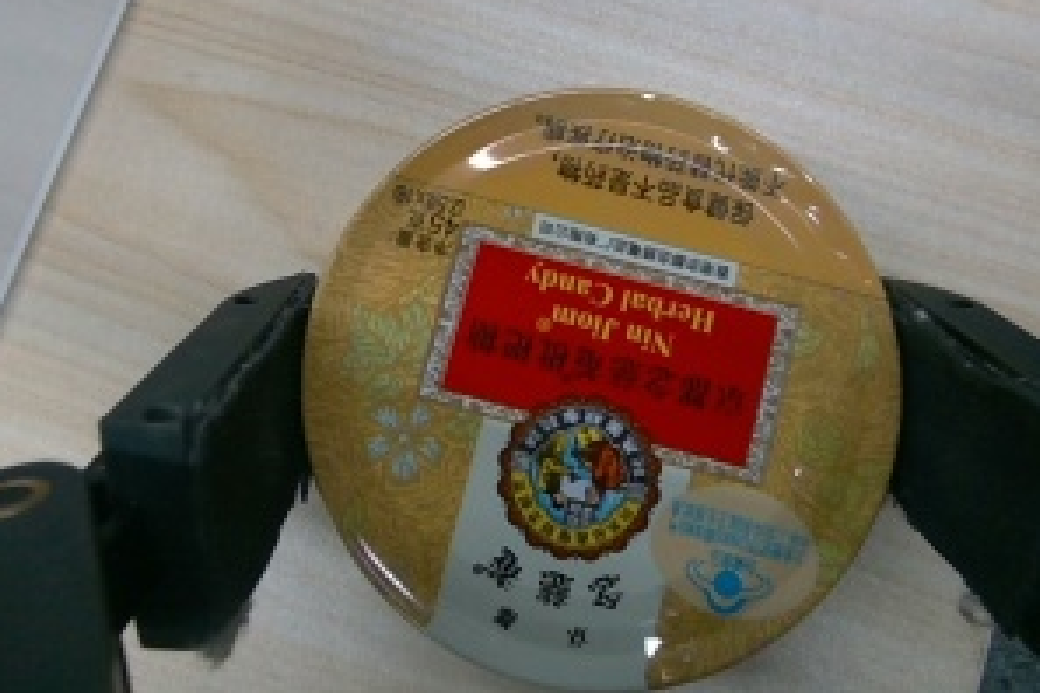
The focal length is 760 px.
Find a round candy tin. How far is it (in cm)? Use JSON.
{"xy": [600, 362], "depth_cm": 7.7}
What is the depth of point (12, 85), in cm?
11.8
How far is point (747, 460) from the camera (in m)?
0.076
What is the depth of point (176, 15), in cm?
11.9
